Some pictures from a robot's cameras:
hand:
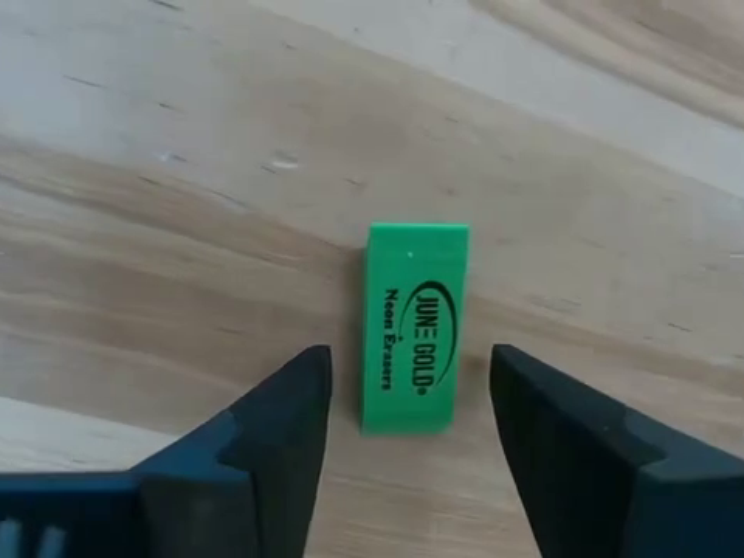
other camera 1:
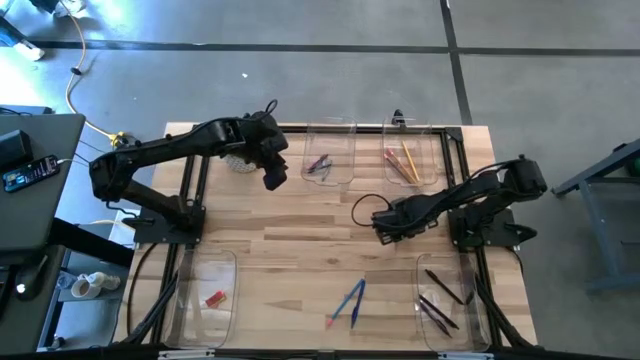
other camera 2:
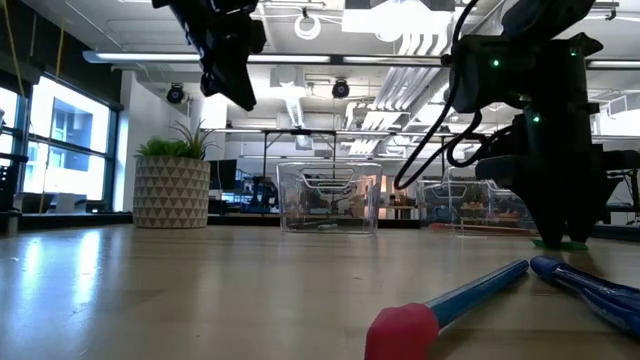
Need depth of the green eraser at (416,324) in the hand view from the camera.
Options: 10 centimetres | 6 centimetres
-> 10 centimetres
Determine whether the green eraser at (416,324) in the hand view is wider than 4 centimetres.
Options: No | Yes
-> No
